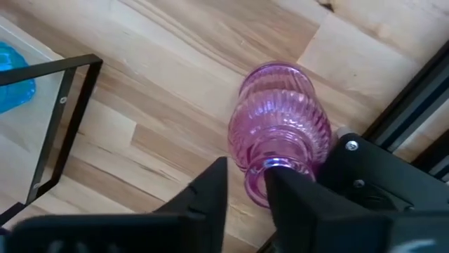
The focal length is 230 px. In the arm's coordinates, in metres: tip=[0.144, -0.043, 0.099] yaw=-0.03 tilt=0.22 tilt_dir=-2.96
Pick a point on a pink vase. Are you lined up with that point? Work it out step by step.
Pink vase: at (285, 137)
Going straight down, the gripper lands at: (250, 165)
Offset right in the picture ~ 0.015 m
Offset up in the picture ~ 0.015 m
Picture right, in the arm's axes = (cos(yaw), sin(yaw)) = (cos(-0.03), sin(-0.03)) = (1.000, -0.030)
Picture up, in the arm's axes = (-sin(yaw), cos(yaw)) = (0.030, 1.000)
Move = offset right * picture right + offset up * picture up = 0.015 * (1.000, -0.030) + 0.015 * (0.030, 1.000) = (0.015, 0.015) m
New position = tip + move = (0.144, -0.043) + (0.015, 0.015) = (0.159, -0.028) m
Length of the move = sqrt(0.015**2 + 0.015**2) = 0.021 m
Lined up (within 0.02 m)? 0.021 >= 0.02, so no
